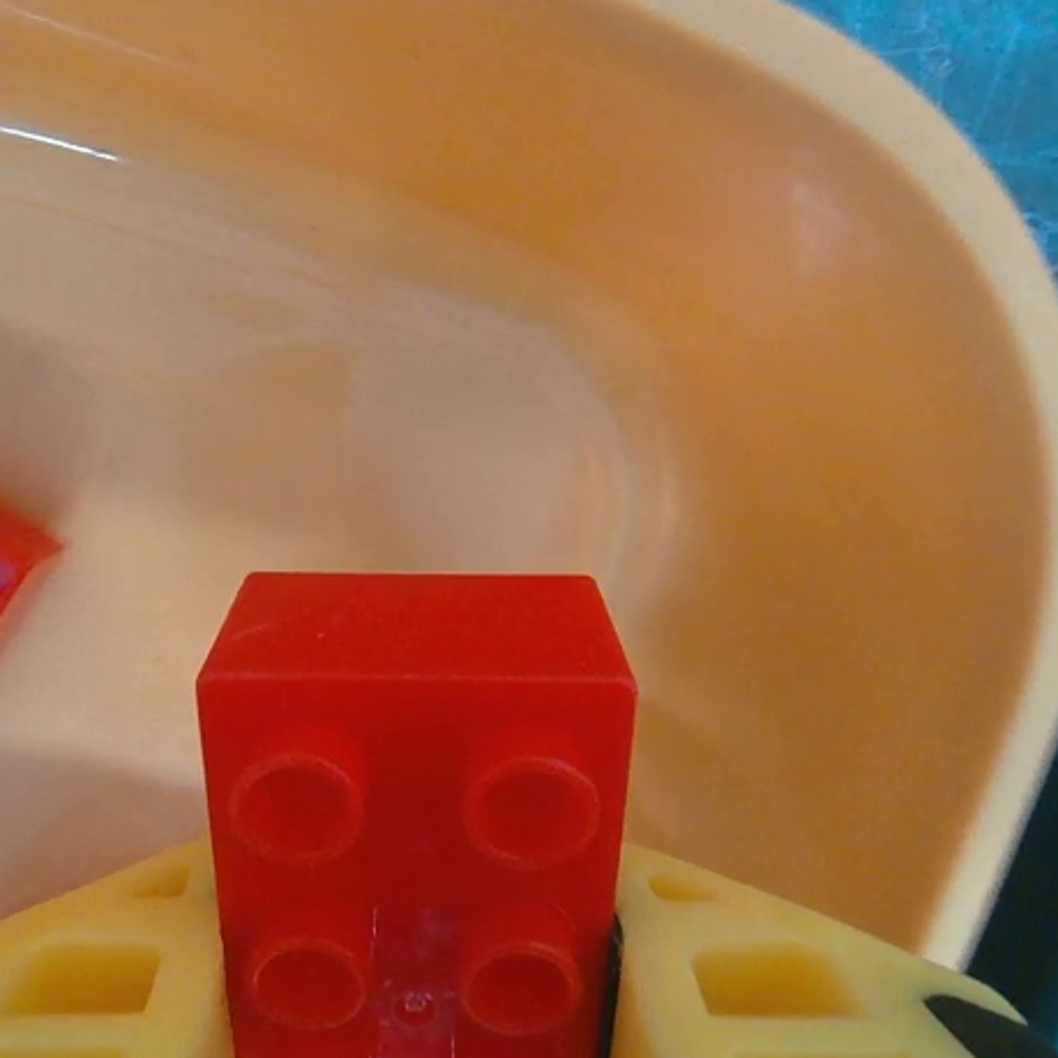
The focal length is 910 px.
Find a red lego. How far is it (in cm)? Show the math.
Position in the image: (416, 736)
Endpoints: (213, 840), (618, 840)
Apparent size = 618 - 213 = 405 px
Real size ≈ 3.0 cm
Distance = focal length · real size / apparent size = 910 · 3.0 / 405 = 6.7 cm
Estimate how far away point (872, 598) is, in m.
0.112
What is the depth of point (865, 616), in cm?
11.4
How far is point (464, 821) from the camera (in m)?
0.065
